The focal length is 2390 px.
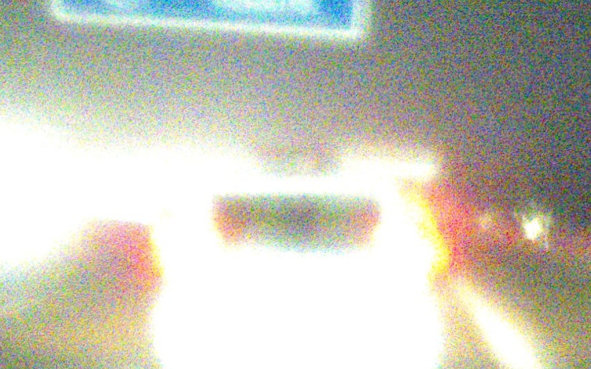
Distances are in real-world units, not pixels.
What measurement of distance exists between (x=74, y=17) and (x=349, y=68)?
5.39 metres

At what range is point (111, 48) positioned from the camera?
152 ft

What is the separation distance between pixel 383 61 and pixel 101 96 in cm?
547

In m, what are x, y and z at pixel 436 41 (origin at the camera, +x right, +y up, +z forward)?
(2.71, 2.74, 45.94)

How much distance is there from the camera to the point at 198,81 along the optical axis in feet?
152

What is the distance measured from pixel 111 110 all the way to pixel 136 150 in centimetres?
93

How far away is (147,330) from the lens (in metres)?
14.7

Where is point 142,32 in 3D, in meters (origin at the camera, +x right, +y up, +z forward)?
(-2.95, 2.91, 46.28)

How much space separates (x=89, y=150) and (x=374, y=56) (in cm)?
578

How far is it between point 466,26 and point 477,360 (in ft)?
104

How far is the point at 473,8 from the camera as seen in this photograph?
45887mm

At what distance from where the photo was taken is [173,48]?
46.2 meters

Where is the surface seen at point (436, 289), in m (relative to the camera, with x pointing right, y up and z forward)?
(0.87, -0.65, 14.81)

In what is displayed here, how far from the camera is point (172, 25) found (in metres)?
46.3

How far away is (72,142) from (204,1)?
12.1 feet

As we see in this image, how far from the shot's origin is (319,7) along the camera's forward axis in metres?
46.0

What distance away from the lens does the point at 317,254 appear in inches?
579

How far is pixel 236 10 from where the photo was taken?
46.2 metres
